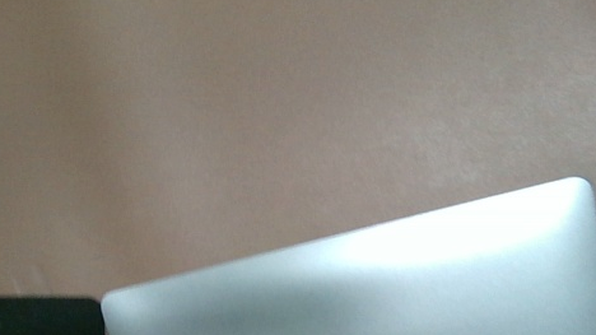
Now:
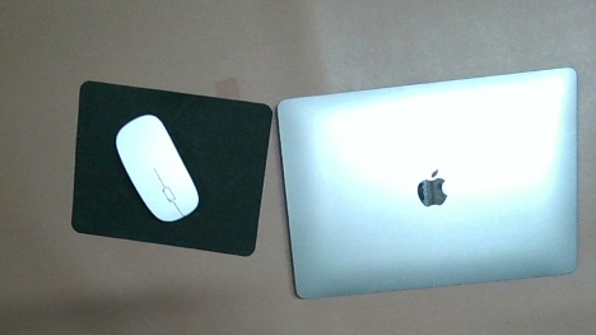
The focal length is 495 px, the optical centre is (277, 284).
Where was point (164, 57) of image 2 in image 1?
out of view
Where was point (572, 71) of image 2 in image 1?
[583, 182]
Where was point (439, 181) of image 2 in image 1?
out of view
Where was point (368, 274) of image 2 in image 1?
out of view
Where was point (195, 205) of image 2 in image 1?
out of view
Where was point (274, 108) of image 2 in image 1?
[100, 305]
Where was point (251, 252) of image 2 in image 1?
out of view
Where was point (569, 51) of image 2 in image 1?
[572, 148]
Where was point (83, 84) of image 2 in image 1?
out of view
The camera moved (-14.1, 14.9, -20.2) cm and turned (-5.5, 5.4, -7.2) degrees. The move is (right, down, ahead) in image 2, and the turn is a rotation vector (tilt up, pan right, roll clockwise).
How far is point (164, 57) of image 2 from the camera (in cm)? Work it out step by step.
In image 1: out of view, so can't triangulate
Depth ≈ 50.9 cm
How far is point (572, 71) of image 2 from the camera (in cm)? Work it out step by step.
In image 1: (583, 182)
Lens distortion: small
Without the rotation = (583, 182) rotated by (5.5, -5.4, 7.2) degrees = (540, 174)
Parallax in y = 174 − 71 = 103 px
Pixels from centre = 174 − 284 = -110 px
Depth = (focal length × move down − pixels from centre × move ahead) / parallax = (495 × 14.9 − (-110) × (-20.2)) / 103 = (7375.5 − 2222) / 103 = 5153.5 / 103 = 50.0 cm
